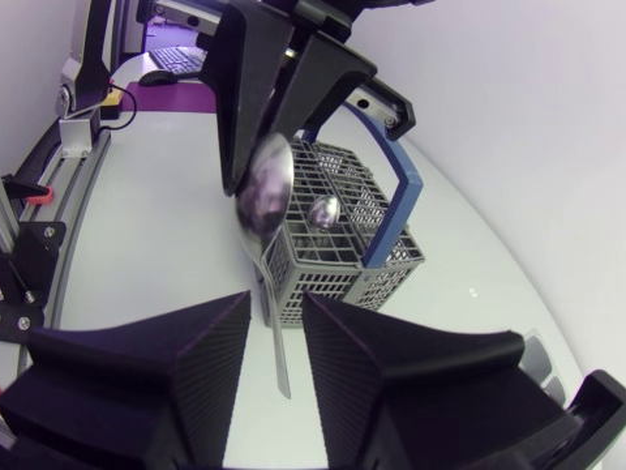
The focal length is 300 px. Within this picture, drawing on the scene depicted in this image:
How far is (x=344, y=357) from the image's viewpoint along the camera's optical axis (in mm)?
61

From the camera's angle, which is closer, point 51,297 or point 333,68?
point 333,68

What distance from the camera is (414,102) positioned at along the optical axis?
36.63 inches

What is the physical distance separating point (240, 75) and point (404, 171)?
154 millimetres

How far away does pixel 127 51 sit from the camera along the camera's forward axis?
3.17 metres

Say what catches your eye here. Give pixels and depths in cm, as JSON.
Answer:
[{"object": "shiny metal spoon", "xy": [265, 189], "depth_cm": 8.8}]

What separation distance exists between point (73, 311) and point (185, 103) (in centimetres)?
61.7

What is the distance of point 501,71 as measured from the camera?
60.0 centimetres

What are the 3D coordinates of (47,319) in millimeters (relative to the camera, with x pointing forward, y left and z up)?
(189, 248, -86)

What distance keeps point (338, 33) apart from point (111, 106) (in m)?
0.62

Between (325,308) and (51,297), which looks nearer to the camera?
(325,308)

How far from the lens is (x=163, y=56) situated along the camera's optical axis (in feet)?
3.09

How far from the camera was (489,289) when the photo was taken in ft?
1.65

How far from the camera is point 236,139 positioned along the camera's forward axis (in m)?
0.09

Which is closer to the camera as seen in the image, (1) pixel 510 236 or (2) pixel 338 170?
(2) pixel 338 170

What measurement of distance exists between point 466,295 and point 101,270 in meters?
0.56

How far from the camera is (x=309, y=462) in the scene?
8.68 inches

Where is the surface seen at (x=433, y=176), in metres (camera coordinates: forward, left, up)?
(0.800, -0.353, 0.163)
